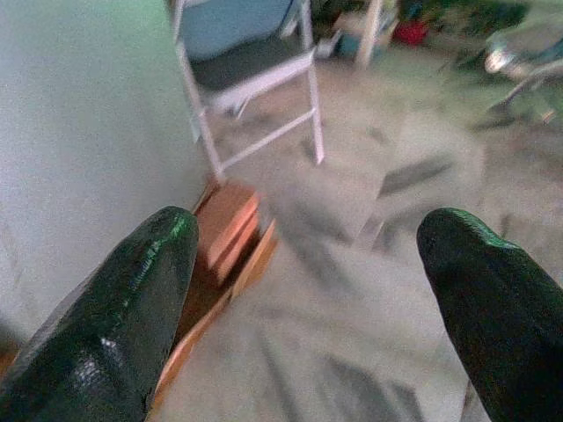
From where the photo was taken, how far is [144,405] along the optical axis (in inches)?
2.77

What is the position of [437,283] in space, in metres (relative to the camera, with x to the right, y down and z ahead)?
(0.041, 0.020, 0.093)

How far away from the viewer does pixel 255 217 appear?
903 millimetres

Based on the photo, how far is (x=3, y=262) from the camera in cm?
38.4

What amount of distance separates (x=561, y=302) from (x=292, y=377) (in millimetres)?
786

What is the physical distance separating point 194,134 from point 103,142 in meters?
0.264

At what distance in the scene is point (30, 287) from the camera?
1.387 feet

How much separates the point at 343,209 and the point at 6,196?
851 millimetres

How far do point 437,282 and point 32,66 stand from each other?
0.428 m

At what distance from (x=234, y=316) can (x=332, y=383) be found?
264mm

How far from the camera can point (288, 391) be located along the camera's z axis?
0.744 m

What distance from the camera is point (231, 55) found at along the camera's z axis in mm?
900

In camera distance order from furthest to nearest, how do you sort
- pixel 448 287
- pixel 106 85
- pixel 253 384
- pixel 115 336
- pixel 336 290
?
pixel 336 290
pixel 253 384
pixel 106 85
pixel 448 287
pixel 115 336

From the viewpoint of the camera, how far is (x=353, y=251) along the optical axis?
97.4 cm

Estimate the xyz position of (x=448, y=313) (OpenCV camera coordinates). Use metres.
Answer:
(0.042, 0.027, 0.088)

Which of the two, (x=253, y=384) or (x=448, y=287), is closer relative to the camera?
(x=448, y=287)

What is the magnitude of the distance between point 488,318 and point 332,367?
78.4 cm

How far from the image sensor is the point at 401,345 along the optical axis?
0.813 meters

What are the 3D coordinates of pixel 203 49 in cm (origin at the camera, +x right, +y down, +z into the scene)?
(-18.4, -37.0, 84.0)

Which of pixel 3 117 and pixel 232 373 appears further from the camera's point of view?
pixel 232 373

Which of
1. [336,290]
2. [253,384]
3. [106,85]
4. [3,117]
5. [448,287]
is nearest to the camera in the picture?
[448,287]

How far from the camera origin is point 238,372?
76.8 cm

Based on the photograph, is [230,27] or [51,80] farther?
[230,27]
